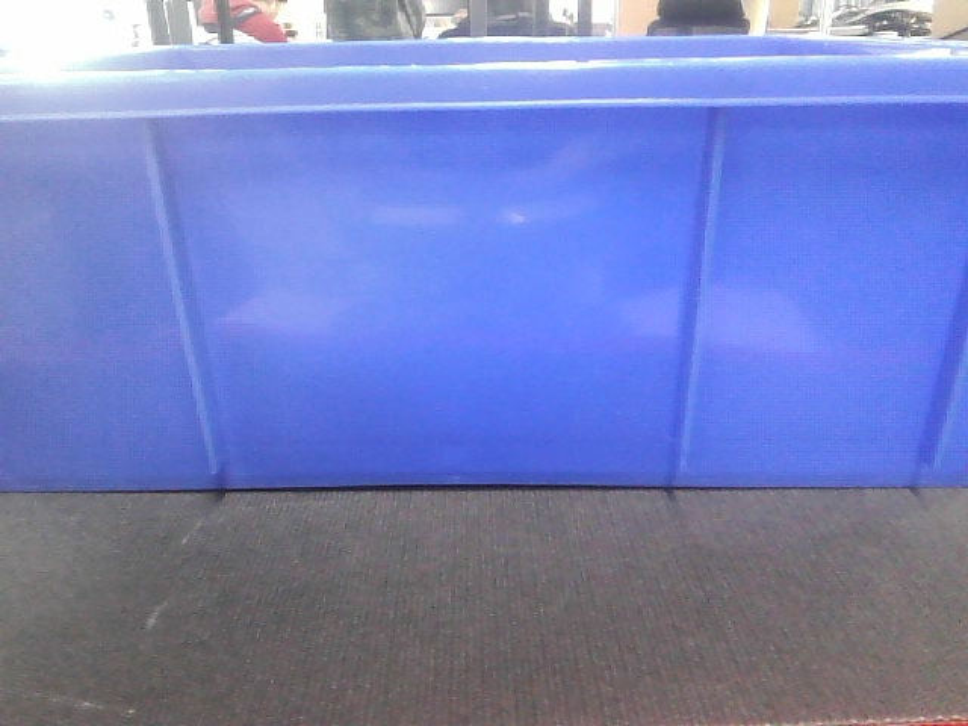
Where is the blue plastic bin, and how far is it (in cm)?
(599, 260), 27.4 cm
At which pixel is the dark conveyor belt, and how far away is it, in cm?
(710, 602), 25.7 cm
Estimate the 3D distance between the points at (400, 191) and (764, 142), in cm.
12.9
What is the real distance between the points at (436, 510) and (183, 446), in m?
0.11
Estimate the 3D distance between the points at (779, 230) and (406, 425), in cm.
16.3
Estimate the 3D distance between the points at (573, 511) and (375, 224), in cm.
14.1
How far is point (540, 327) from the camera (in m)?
0.28
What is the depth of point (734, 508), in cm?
30.9
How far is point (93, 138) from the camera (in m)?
0.26
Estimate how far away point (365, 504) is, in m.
0.32
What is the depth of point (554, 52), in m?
0.55
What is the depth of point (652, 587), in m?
0.27
